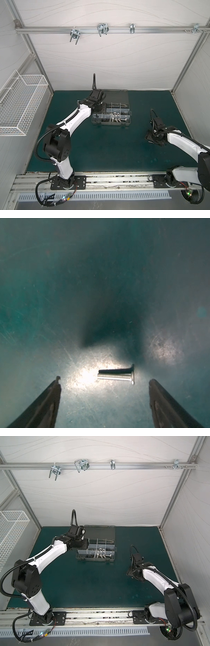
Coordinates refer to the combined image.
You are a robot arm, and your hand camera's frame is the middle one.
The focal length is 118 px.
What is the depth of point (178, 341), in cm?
11.2
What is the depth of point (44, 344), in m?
0.13
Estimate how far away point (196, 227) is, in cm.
9.6
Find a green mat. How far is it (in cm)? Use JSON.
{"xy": [3, 327], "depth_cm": 13.2}
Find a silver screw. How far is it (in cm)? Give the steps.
Location: (115, 376)
Edge pixels: (102, 369), (134, 374)
Apparent size = sqrt((134 - 102)**2 + (374 - 369)**2) = 32 px
Physical size ~ 3.3 cm
Distance from the camera = focal length * physical size / apparent size = 118 * 3.3 / 32 = 12.2 cm
